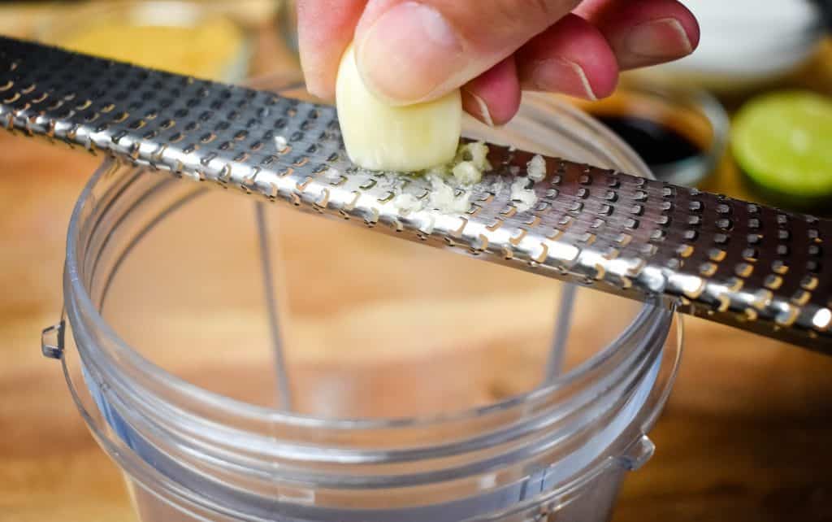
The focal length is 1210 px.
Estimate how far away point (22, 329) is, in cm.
28.7
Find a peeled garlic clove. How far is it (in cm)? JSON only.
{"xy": [395, 127], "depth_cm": 20.5}
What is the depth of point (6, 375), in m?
0.28
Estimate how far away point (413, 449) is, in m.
0.19
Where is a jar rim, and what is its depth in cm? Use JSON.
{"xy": [305, 450], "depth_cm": 19.5}
